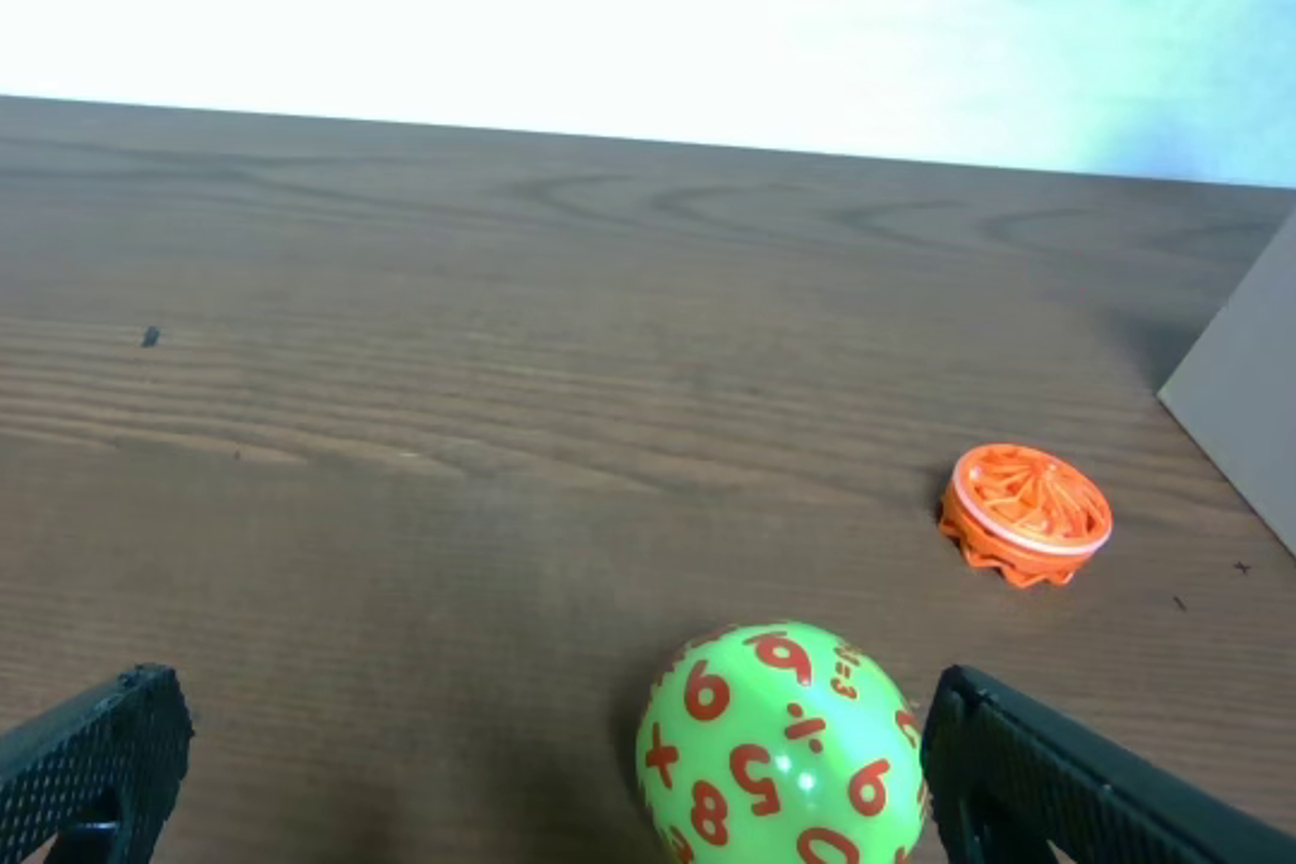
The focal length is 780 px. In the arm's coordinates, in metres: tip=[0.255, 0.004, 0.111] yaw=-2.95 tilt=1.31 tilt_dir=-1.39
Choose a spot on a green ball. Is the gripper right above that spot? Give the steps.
Green ball: pixel (778, 750)
Going straight down, the gripper lands: below the image
Error right in the image ~ 0.052 m
Error up in the image ~ 0.026 m
Image right, in the arm's axes = (cos(yaw), sin(yaw)) = (cos(-2.95), sin(-2.95)) = (-0.982, -0.190)
Image up, in the arm's axes = (-sin(yaw), cos(yaw)) = (0.190, -0.982)
Move = error right * image right + error up * image up = 0.052 * (-0.982, -0.190) + 0.026 * (0.190, -0.982) = (-0.046, -0.035) m
New position = tip + move = (0.255, 0.004) + (-0.046, -0.035) = (0.209, -0.031) m
Distance to move = sqrt((-0.046)**2 + (-0.035)**2) = 0.058 m
Lined up (within 0.02 m)? 0.058 >= 0.02, so no
